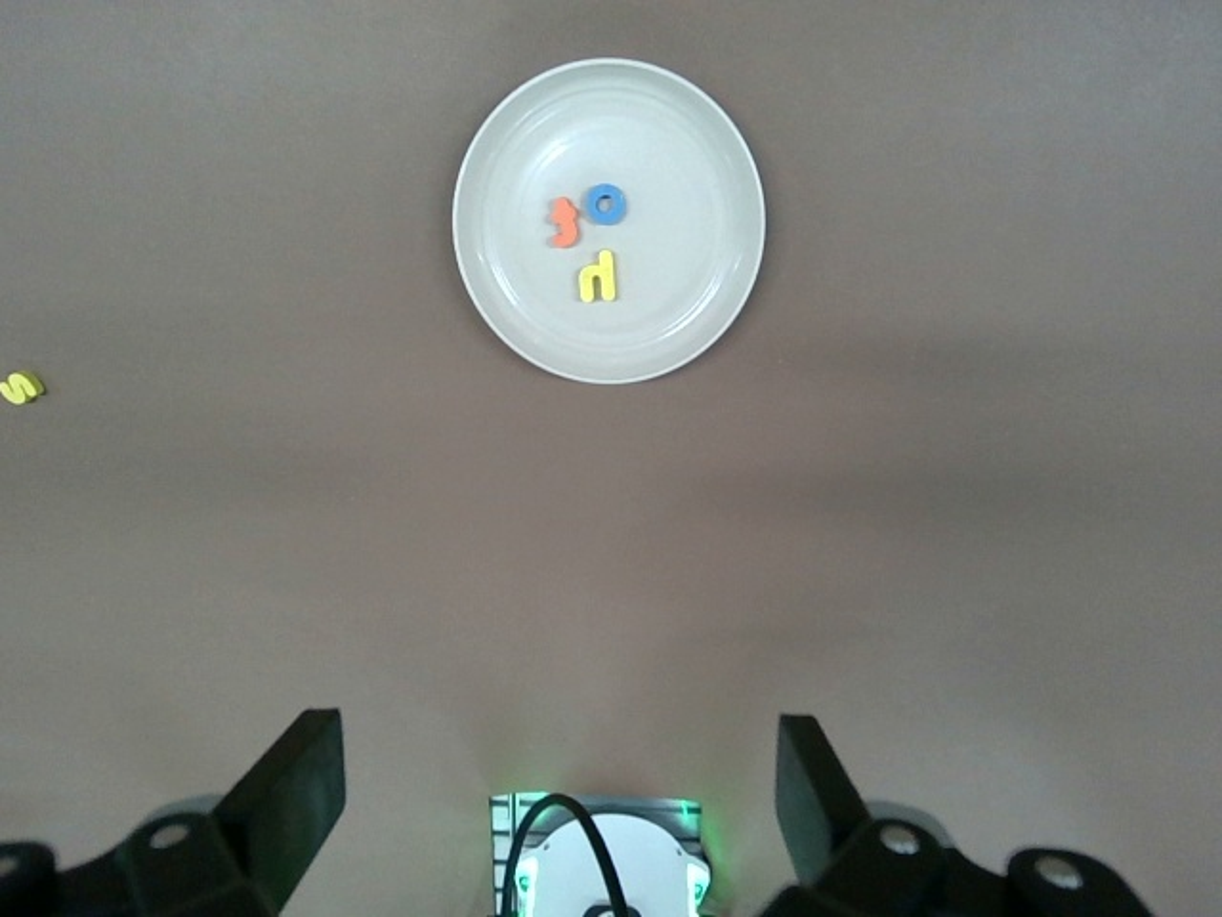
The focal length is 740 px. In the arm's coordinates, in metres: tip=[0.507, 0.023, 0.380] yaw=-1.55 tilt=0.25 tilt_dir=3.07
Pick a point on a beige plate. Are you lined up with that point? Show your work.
Beige plate: pixel (680, 306)
Where the gripper would land: (606, 358)
Error right in the picture: about 0.052 m
Error up in the picture: about 0.034 m
Picture right, in the arm's axes = (cos(yaw), sin(yaw)) = (cos(-1.55), sin(-1.55)) = (0.021, -1.000)
Picture up, in the arm's axes = (-sin(yaw), cos(yaw)) = (1.000, 0.021)
Move = error right * picture right + error up * picture up = 0.052 * (0.021, -1.000) + 0.034 * (1.000, 0.021) = (0.035, -0.051) m
Target = tip + move = (0.507, 0.023) + (0.035, -0.051) = (0.542, -0.028) m
Length of the move = sqrt(0.035^2 + (-0.051)^2) = 0.062 m
Lined up (within 0.02 m)? 0.062 >= 0.02, so no
